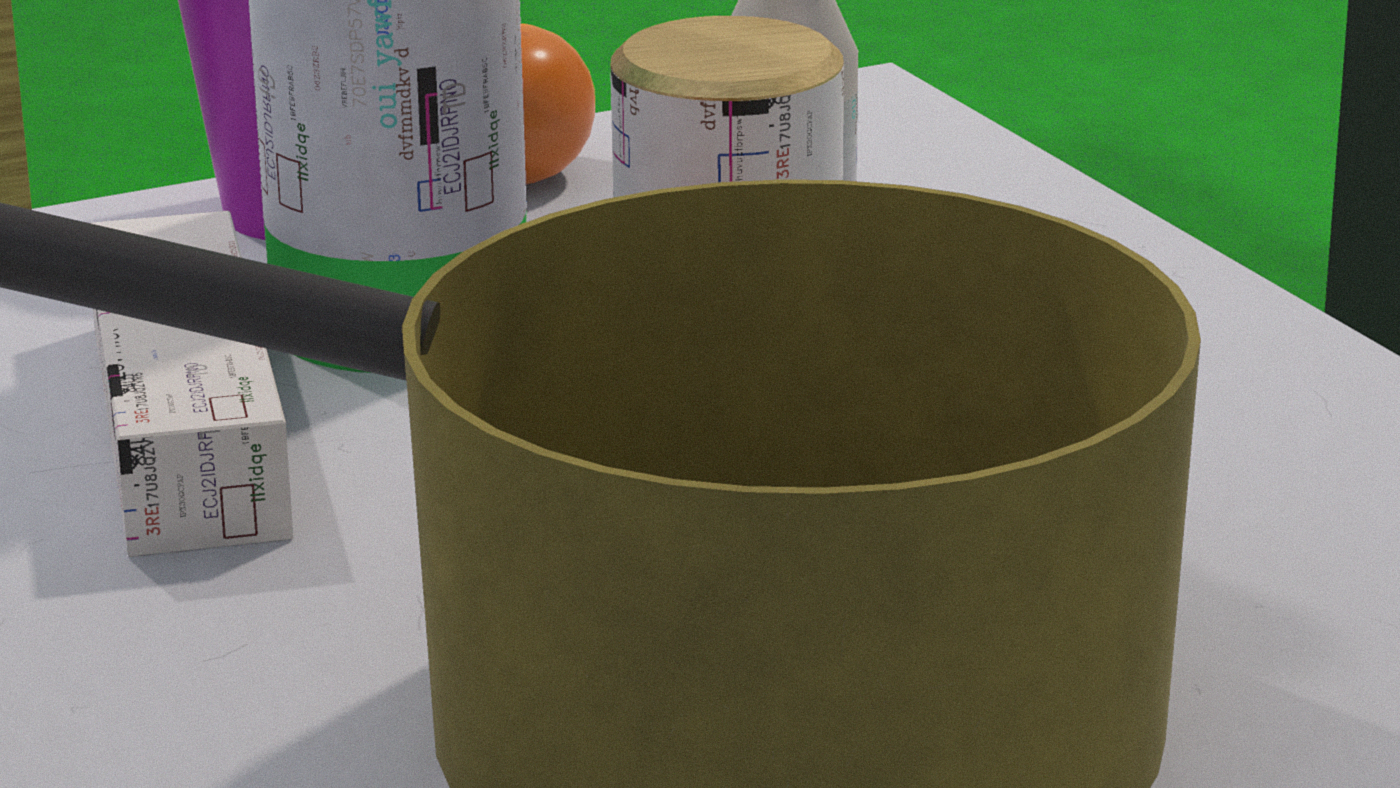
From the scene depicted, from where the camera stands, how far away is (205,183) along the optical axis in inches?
48.99

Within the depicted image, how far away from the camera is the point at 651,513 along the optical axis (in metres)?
0.745

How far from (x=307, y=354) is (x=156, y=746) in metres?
0.113

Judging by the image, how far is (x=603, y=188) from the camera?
1236 mm

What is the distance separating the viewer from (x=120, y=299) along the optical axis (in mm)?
840

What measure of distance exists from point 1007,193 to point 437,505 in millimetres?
474

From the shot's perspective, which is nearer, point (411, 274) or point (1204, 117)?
point (411, 274)

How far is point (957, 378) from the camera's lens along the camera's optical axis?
0.923 m

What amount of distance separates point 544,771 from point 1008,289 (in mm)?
204

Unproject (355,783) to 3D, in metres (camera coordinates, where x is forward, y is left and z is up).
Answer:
(0.844, 0.089, -0.100)

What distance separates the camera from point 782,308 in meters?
0.928

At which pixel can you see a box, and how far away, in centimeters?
[192,421], 95.4 centimeters

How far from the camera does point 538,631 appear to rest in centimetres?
77.7

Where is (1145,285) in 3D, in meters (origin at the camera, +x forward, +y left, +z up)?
(0.856, -0.116, 0.028)

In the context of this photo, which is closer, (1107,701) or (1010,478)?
(1010,478)

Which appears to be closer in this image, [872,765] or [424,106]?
[872,765]

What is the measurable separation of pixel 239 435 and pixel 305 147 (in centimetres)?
13.8

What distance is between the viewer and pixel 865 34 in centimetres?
406.2
